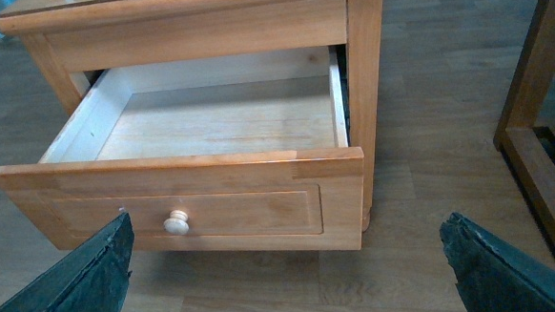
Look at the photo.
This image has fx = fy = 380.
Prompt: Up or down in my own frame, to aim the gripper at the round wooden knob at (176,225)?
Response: Move the gripper down.

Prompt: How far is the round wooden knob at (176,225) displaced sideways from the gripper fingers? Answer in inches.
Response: Close to 3.2 inches left.

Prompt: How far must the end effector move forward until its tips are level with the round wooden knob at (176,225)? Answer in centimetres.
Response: That'd be 20.7 centimetres.

